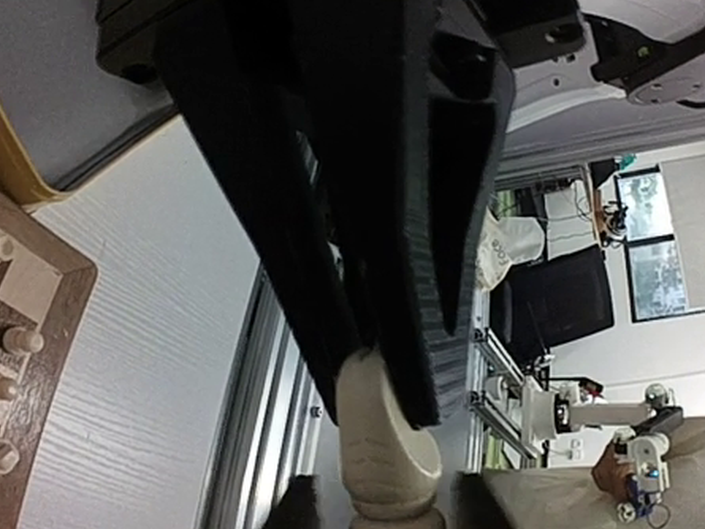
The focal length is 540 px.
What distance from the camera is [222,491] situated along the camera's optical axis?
399 mm

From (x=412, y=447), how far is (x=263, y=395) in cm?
38.4

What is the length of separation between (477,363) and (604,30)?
700 mm

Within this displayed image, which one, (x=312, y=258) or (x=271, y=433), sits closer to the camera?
(x=312, y=258)

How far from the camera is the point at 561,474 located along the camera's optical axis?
945 millimetres

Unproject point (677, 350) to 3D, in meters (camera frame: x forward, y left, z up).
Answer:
(4.174, -2.870, -0.823)

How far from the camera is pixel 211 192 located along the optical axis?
0.441 metres

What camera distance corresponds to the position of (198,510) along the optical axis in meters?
0.375

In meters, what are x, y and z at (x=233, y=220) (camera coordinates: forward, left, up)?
(0.460, 0.103, 0.037)

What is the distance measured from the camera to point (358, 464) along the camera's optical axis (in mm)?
82

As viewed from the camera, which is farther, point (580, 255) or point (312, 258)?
point (580, 255)

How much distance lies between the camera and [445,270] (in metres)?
0.101

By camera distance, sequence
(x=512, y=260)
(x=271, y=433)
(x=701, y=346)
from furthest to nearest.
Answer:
(x=701, y=346), (x=512, y=260), (x=271, y=433)

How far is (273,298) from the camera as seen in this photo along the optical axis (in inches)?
19.12

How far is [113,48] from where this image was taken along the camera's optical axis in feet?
0.310

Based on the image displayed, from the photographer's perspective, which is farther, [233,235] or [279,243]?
[233,235]

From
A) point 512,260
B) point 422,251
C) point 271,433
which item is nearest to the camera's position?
point 422,251

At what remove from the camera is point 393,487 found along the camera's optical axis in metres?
0.079

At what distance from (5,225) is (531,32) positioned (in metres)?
0.277

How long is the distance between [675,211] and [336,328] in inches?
217.07

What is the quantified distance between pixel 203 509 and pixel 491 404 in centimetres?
64.9

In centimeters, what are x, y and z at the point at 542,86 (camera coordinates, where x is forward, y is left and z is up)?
(38.0, -14.5, 13.6)

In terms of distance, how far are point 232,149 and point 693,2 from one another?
0.268 meters
